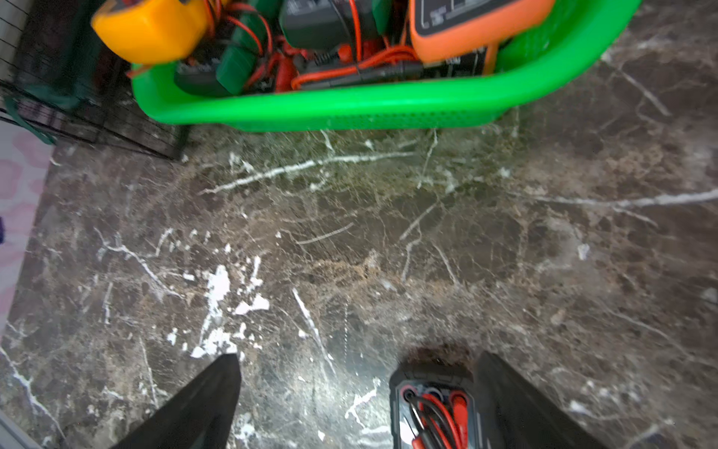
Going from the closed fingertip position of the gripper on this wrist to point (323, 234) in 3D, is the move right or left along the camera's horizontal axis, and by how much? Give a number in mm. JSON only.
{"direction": "left", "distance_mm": 33}

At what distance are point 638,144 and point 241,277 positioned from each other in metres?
0.367

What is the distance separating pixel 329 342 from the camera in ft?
0.789

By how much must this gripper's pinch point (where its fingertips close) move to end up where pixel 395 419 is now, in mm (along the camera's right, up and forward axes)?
(29, -81, 88)

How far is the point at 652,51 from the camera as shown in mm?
186

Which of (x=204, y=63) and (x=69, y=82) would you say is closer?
(x=204, y=63)

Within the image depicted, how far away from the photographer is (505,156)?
211 mm

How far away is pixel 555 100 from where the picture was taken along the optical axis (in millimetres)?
203

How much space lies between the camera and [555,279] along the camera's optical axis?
0.188 metres

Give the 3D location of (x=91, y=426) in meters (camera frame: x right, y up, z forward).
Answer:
(-0.354, -0.251, 0.336)

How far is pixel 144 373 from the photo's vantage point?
316 millimetres

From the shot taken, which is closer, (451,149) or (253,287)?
(451,149)

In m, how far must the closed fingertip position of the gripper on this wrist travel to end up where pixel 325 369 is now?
0.164

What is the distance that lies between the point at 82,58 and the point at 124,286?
261 mm

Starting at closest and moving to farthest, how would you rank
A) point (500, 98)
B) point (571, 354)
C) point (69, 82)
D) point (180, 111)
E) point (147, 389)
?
point (500, 98) < point (571, 354) < point (180, 111) < point (69, 82) < point (147, 389)

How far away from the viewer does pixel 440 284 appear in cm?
21.4

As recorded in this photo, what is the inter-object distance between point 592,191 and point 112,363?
563 mm

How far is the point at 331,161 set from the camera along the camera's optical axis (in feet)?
0.875

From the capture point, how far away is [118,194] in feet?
1.270

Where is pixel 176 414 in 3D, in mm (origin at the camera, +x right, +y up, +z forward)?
(-47, -47, 66)

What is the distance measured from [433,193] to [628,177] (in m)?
0.135

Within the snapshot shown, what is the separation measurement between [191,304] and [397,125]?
305mm

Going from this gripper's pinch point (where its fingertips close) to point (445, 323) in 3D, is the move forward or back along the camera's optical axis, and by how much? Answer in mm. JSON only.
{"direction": "forward", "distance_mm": 114}

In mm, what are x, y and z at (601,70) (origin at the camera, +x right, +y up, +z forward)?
(191, 112, 196)

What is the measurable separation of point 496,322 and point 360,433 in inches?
5.79

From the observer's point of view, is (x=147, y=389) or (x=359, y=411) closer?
(x=359, y=411)

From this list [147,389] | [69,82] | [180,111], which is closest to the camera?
[180,111]
